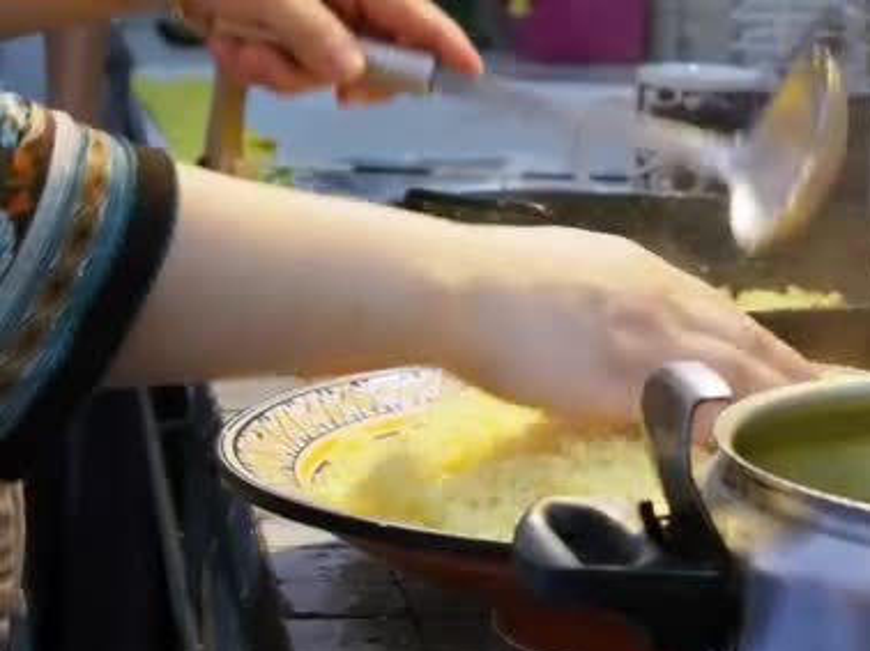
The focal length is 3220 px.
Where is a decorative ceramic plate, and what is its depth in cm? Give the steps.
Position in the image: (307, 456)
Edges: (224, 431), (507, 541)
Apparent size = √((507 - 224)² + (541 - 431)²) = 304 px
Real size ≈ 13.1 cm
Depth = focal length · real size / apparent size = 3220 · 13.1 / 304 = 138.8 cm
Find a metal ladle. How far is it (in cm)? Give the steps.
Position in the image: (739, 159)
Edges: (205, 31), (841, 164)
Apparent size = √((841 - 205)² + (164 - 31)²) = 650 px
Real size ≈ 34.7 cm
Depth = focal length · real size / apparent size = 3220 · 34.7 / 650 = 171.9 cm
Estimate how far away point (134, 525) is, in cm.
218.4
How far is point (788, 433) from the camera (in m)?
1.071
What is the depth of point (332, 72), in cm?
162.7
